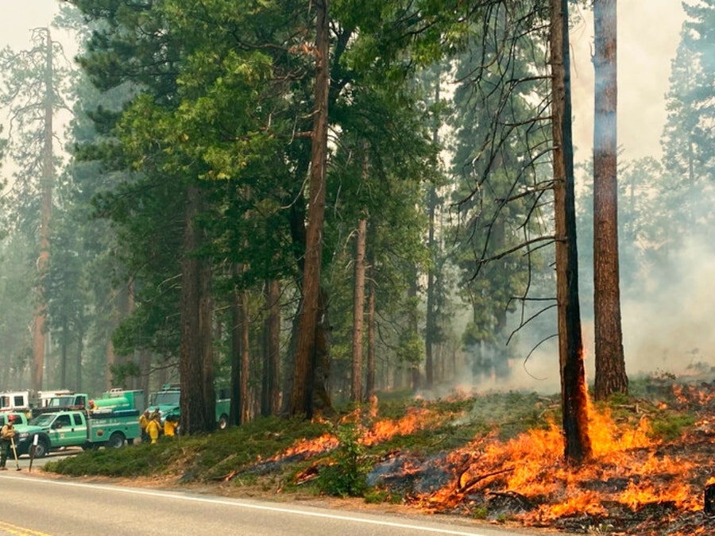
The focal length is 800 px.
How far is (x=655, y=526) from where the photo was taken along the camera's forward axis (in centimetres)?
1018

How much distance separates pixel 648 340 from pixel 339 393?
27.1 meters

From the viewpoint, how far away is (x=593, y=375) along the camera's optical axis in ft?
115

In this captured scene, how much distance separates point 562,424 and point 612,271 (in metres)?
4.58

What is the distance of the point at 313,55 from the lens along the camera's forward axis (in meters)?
22.8

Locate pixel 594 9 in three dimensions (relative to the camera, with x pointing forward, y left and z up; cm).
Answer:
(1927, -576, 630)

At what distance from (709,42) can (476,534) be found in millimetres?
61464

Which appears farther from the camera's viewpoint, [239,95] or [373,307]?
[373,307]

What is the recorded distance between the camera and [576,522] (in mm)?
10879

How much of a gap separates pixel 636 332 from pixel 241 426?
1045 inches

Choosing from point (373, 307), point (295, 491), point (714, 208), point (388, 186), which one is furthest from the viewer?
point (714, 208)

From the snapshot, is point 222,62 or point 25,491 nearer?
point 25,491

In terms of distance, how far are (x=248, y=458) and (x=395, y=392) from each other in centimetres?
3994

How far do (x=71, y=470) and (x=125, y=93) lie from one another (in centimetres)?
4528

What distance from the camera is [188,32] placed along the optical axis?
23.1m

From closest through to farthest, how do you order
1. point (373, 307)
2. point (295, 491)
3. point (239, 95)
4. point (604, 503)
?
point (604, 503) → point (295, 491) → point (239, 95) → point (373, 307)

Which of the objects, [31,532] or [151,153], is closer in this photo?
[31,532]

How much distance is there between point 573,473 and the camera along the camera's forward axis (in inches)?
509

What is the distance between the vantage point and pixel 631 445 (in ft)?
47.4

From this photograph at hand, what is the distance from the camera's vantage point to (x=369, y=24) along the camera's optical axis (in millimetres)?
18605

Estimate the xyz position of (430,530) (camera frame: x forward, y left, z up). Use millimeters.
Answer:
(10393, -954, -3402)

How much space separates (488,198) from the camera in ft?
161

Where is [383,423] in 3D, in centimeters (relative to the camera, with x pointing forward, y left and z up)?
(2015, -65, -390)
